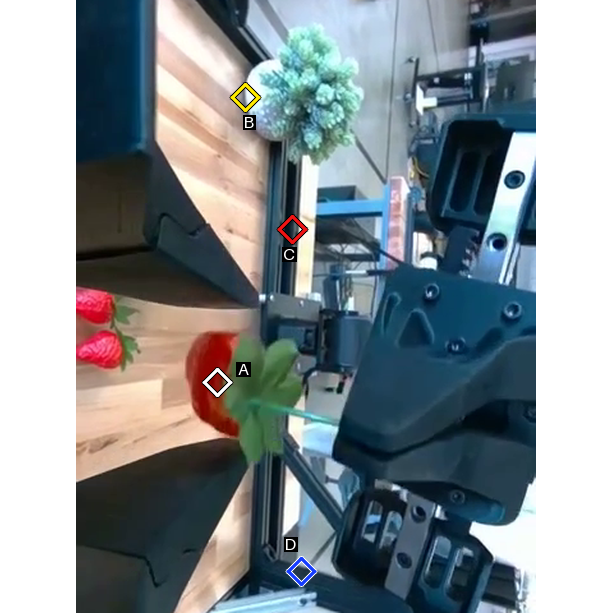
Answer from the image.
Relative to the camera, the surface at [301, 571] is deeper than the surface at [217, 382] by 478 millimetres.
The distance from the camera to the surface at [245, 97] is 572 millimetres.
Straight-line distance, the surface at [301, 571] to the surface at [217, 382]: 609 millimetres.
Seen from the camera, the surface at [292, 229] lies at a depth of 679 millimetres.
